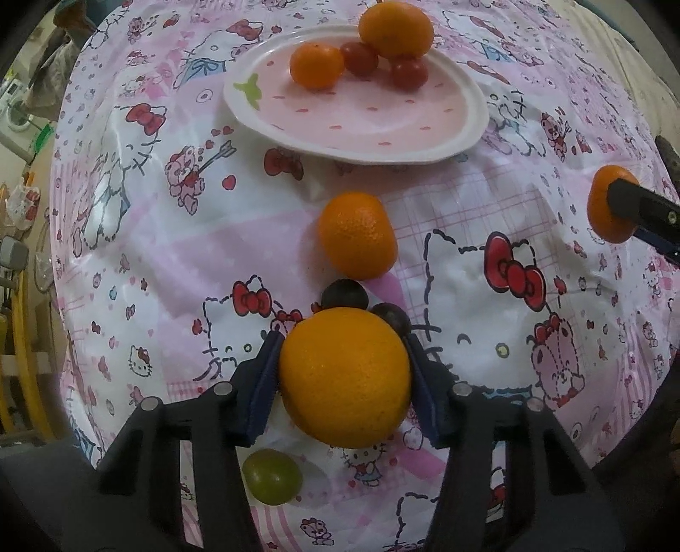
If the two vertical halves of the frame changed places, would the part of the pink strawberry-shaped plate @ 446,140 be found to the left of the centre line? yes
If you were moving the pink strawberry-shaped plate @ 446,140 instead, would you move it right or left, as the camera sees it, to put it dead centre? left
